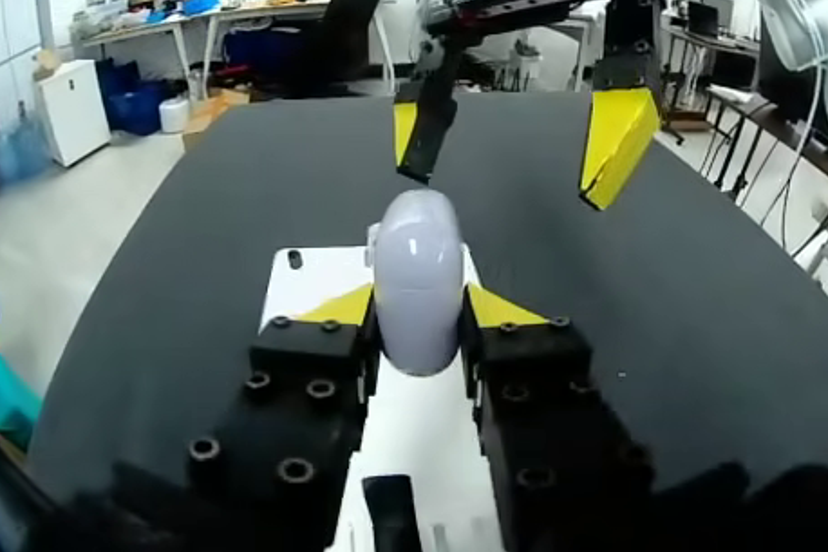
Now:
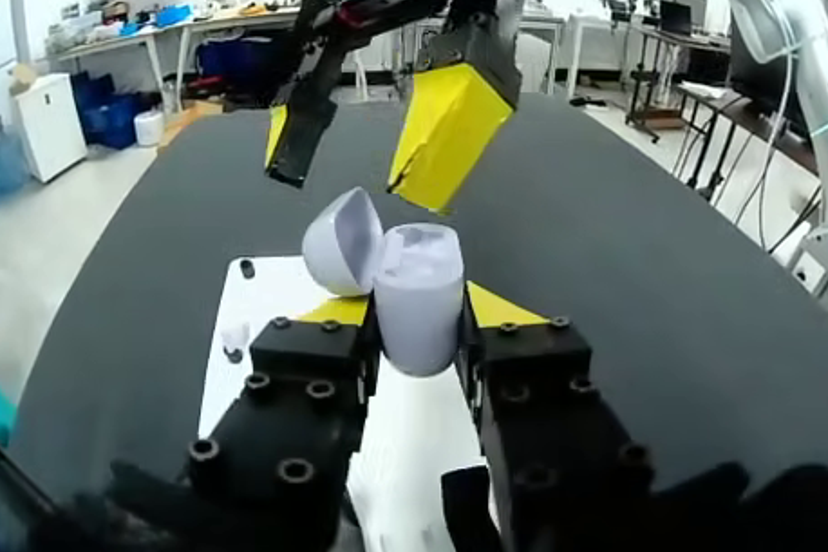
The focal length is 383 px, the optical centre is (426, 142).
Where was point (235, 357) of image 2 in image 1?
hidden
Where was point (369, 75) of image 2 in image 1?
[396, 67]
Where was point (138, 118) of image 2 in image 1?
[163, 105]
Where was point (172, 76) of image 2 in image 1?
[199, 65]
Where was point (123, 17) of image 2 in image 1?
[150, 5]
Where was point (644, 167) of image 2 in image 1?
[675, 168]
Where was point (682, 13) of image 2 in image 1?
[709, 15]
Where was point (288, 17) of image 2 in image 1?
[317, 8]
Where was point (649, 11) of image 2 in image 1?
[677, 12]
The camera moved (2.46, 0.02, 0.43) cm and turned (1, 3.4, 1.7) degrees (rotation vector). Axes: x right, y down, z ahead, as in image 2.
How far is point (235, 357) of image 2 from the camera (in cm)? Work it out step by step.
Same point in image 1: hidden, so can't triangulate
Depth by eye ≈ 19.3 cm
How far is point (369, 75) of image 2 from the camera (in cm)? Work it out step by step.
Same point in image 1: (396, 67)
Lens distortion: small
Corrected for the turn = (396, 67) rotated by (-1, -3.4, -1.7) degrees = (371, 75)
Parallax in x = 371 − 369 = 2 px, too small to triangulate
Depth by eye ≈ 320.3 cm
